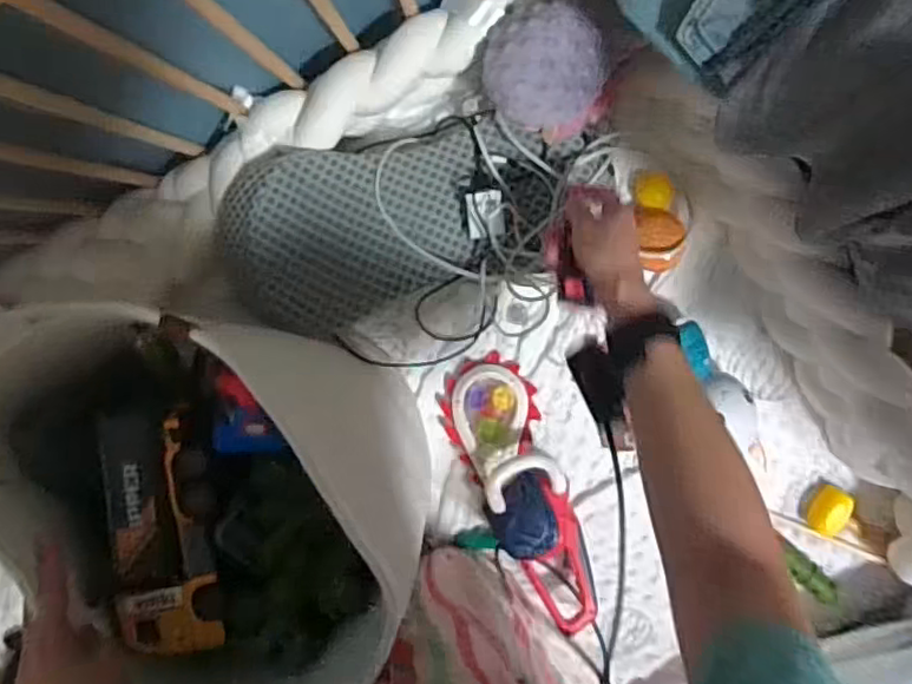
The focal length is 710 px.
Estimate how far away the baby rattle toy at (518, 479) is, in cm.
78.4
